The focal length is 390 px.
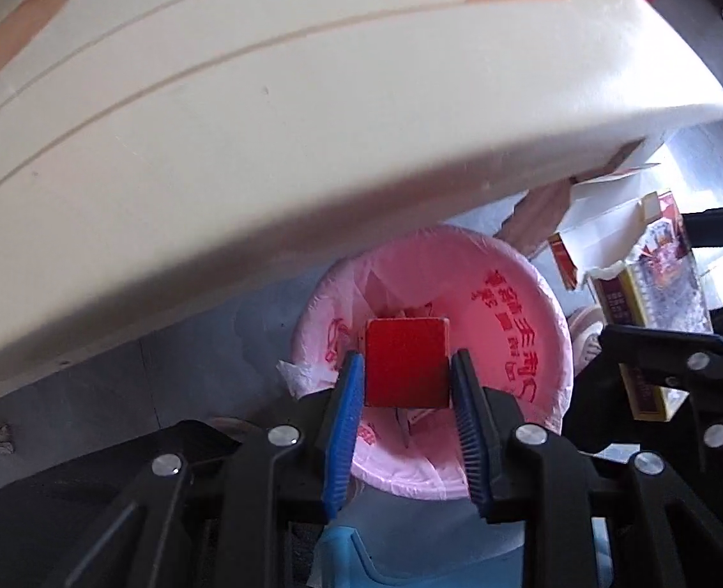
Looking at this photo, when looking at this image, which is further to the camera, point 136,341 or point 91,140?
point 136,341

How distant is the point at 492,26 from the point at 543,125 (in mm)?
86

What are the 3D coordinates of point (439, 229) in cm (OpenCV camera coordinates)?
(7.5, -6.3, 37.1)

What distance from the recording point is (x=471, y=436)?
86 millimetres

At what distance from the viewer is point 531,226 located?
501mm

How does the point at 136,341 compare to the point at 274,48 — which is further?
the point at 136,341

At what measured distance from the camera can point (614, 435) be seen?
0.381 metres

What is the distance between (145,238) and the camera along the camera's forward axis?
0.168 meters

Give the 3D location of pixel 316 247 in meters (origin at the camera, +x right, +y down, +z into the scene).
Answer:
(-0.022, -0.022, 0.189)

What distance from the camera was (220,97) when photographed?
187 mm

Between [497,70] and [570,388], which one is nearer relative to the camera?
[497,70]

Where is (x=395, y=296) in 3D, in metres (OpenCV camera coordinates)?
(0.043, 0.004, 0.495)

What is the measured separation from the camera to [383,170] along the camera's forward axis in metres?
0.174

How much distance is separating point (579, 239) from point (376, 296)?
0.340 m

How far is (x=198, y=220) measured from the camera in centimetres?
16.9

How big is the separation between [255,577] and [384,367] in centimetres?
8.6

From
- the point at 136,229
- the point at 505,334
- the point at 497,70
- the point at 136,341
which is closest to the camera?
the point at 136,229

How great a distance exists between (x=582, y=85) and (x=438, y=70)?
9.3cm

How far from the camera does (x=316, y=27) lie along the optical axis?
199 millimetres

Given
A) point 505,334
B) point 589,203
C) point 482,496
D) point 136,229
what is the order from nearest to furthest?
point 482,496, point 589,203, point 136,229, point 505,334

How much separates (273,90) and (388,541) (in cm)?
62.7

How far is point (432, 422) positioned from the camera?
55.3 centimetres

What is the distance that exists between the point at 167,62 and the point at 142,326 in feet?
0.531
